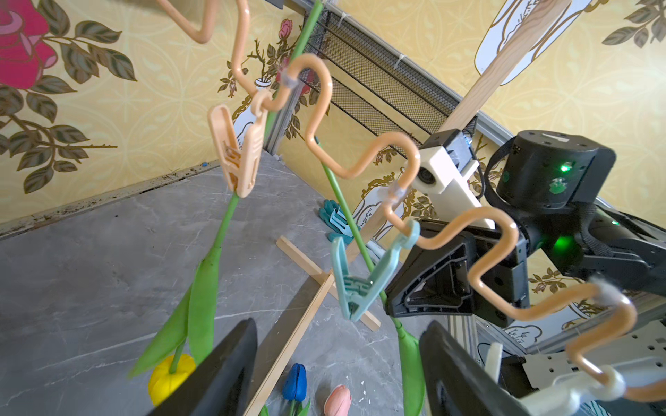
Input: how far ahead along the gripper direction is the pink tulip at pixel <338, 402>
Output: About 11.3 centimetres.
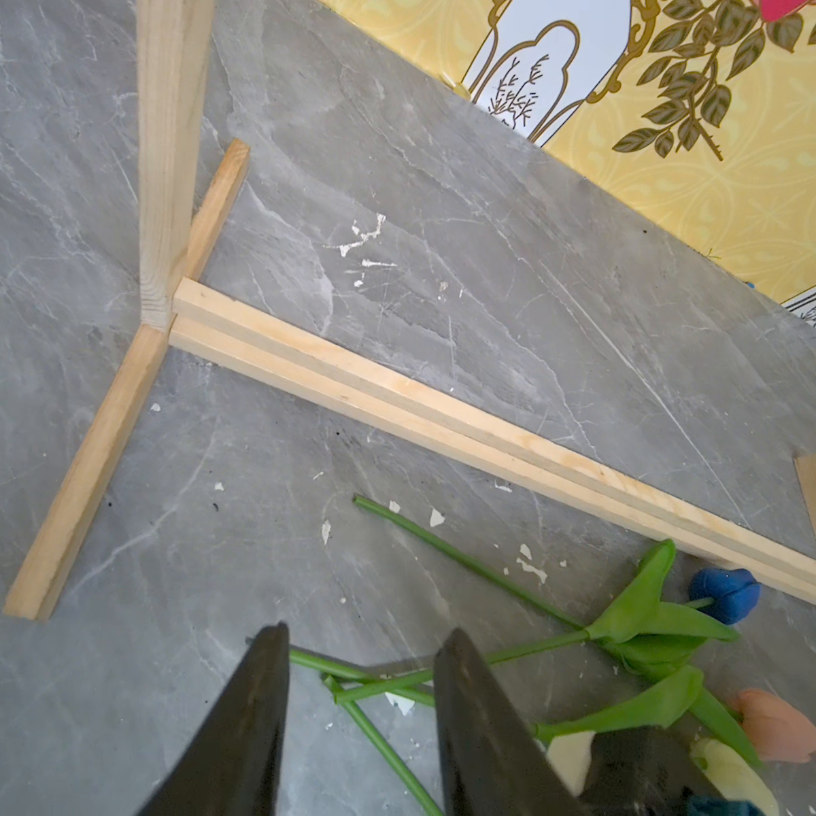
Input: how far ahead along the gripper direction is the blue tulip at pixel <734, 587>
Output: About 15.5 centimetres.
